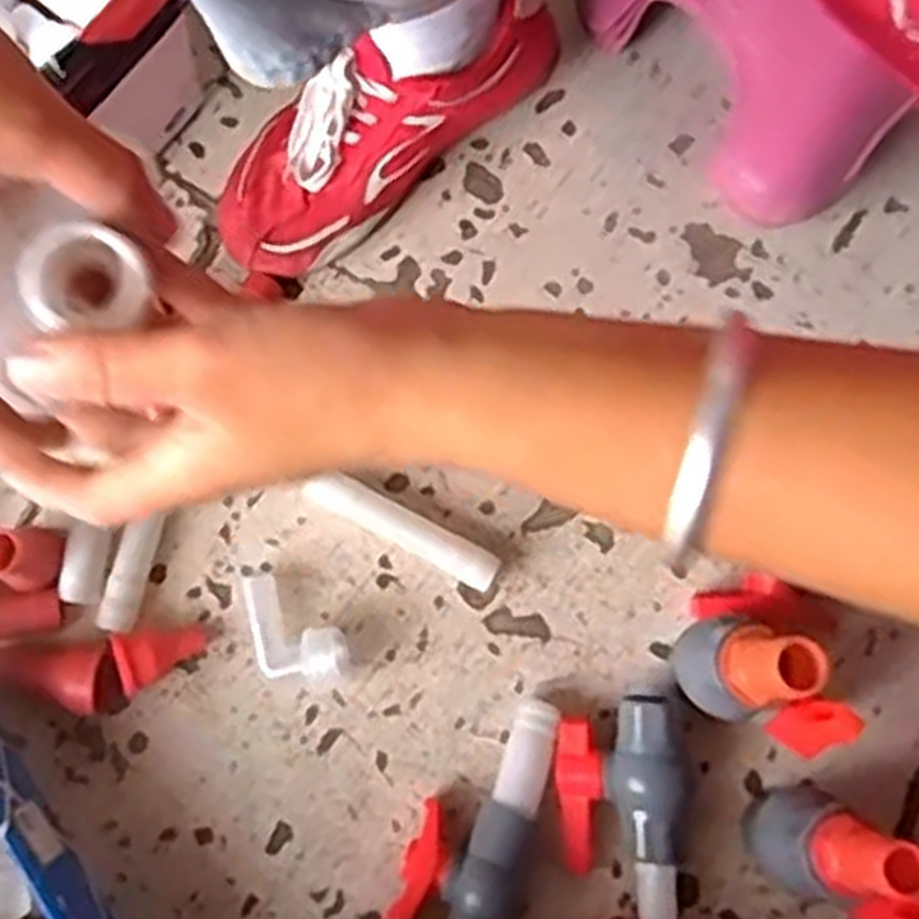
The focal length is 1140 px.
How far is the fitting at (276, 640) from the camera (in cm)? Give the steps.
Opposite edges: (272, 575), (272, 681)
True span ≈ 6.0 cm
Span in the image = 681 − 575 = 106 px
Depth = focal length × true span ÷ span in the image = 1140 × 6.0 ÷ 106 = 64.5 cm
